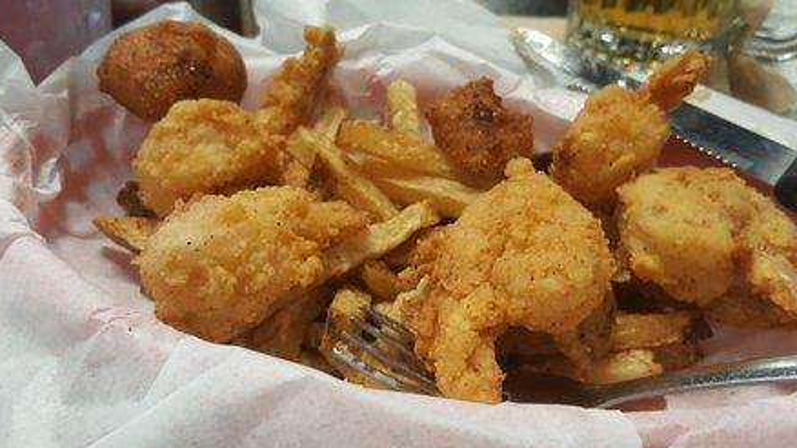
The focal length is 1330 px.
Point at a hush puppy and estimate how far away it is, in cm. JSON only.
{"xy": [170, 68], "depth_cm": 45.5}
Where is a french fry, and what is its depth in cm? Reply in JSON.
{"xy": [599, 366], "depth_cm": 38.9}
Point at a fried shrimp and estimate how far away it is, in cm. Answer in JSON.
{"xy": [506, 281], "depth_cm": 36.9}
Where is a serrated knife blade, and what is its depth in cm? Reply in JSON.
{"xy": [681, 121], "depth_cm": 46.5}
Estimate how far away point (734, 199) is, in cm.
40.9
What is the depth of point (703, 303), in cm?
40.2
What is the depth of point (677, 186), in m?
0.41
